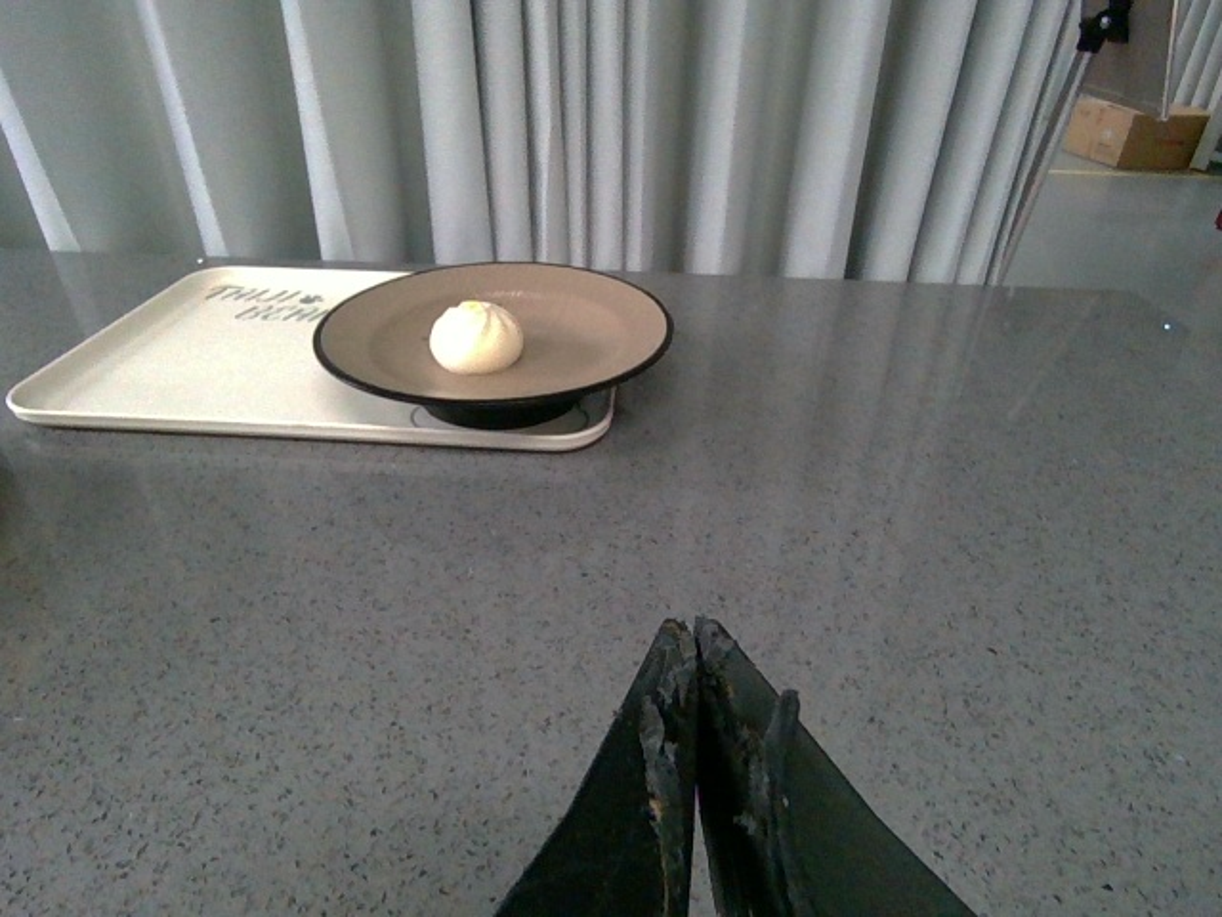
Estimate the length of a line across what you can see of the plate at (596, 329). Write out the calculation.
True span ~ 21.4 cm
Opposite edges: (314, 344), (667, 344)
Apparent span = 667 - 314 = 353 px
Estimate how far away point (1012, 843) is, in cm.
25.2
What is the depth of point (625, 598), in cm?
35.0
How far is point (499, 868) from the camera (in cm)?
24.2
